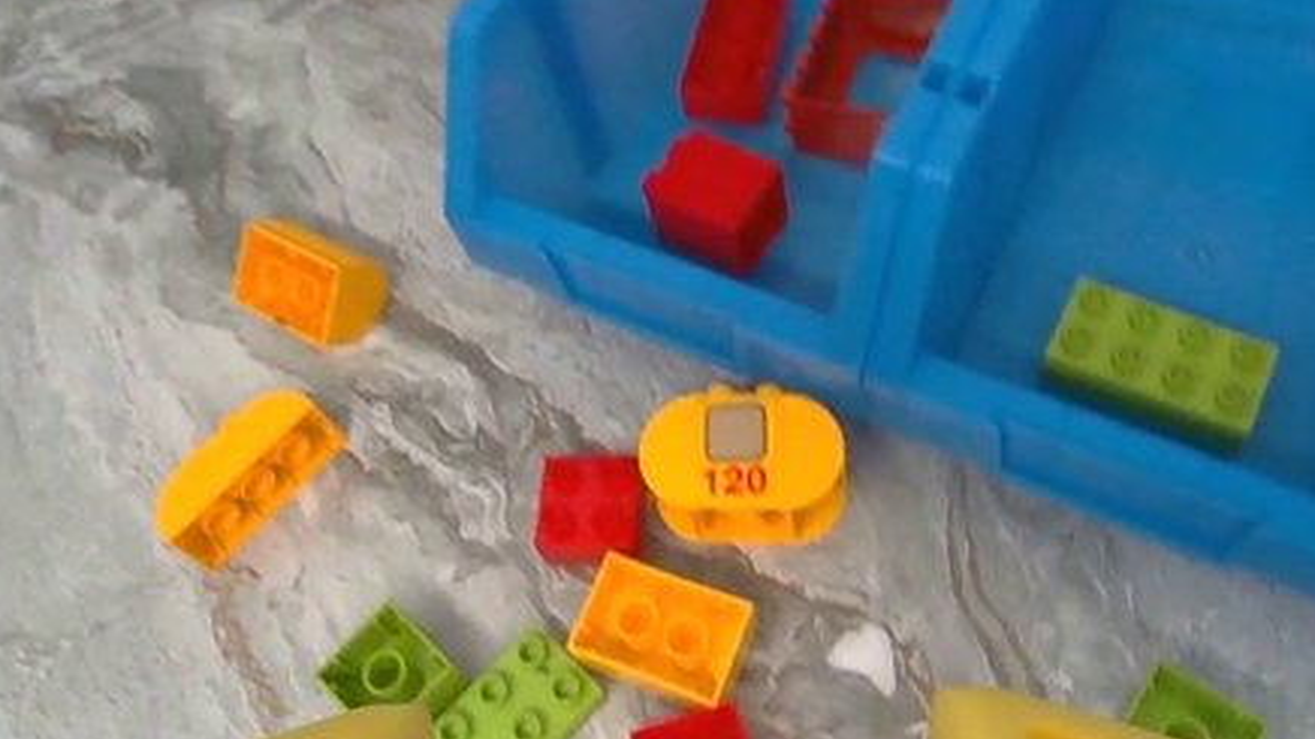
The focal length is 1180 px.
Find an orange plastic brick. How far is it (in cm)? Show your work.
Position in the image: (652, 628)
Endpoints: (586, 603), (739, 659)
Apparent span = sqrt((739 - 586)**2 + (659 - 603)**2) = 163 px
Actual span ~ 5.0 cm
Distance from the camera = focal length * actual span / apparent span = 1180 * 5.0 / 163 = 36.2 cm
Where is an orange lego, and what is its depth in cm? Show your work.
Position in the image: (263, 453)
Endpoints: (172, 542), (313, 405)
Apparent span = sqrt((313 - 172)**2 + (542 - 405)**2) = 197 px
Actual span ~ 6.2 cm
Distance from the camera = focal length * actual span / apparent span = 1180 * 6.2 / 197 = 37.1 cm
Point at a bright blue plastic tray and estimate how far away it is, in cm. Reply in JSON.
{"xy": [1277, 64], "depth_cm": 43.9}
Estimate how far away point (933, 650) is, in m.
0.353
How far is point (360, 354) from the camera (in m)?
0.440
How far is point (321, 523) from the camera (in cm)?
40.6
